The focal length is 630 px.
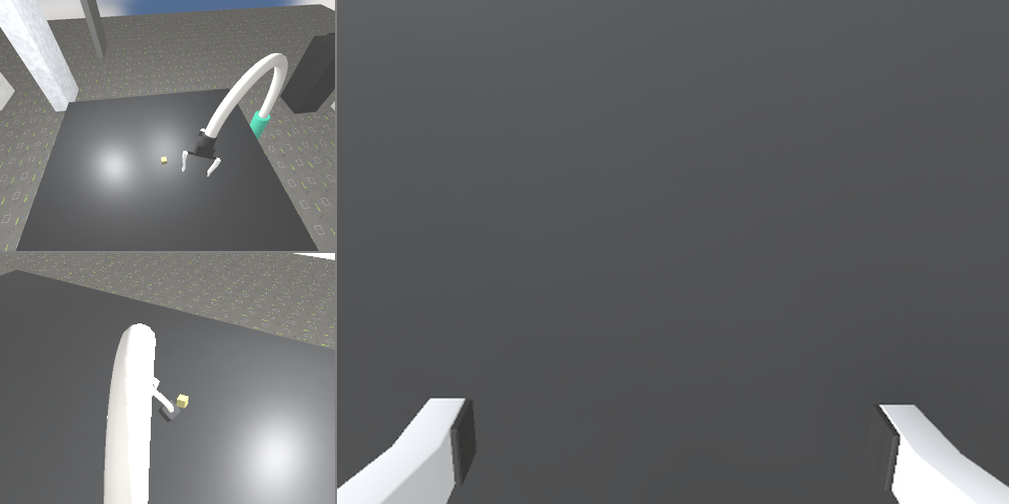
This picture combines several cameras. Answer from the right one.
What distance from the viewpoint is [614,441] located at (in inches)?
8.53

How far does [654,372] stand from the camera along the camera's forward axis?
19.0cm

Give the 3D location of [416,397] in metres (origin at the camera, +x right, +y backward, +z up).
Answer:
(-0.094, -0.224, -0.053)

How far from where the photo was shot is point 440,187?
161 mm

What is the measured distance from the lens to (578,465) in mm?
231

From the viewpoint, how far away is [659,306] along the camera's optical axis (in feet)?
0.566

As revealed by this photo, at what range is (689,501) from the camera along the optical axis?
0.231 meters

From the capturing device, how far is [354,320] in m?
0.203

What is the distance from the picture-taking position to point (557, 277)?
17.3cm

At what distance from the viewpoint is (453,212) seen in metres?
0.165
